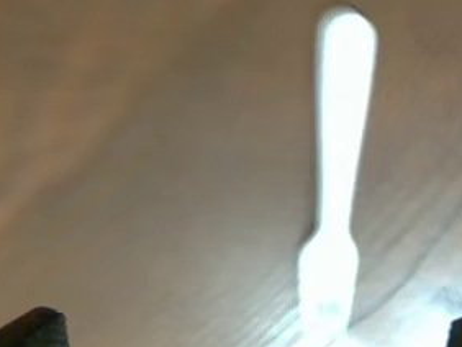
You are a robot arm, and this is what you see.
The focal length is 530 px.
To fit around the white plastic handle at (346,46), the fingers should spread 2.3 centimetres.
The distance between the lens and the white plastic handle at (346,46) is 25.1 centimetres.
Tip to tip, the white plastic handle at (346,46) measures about 10.8 centimetres.
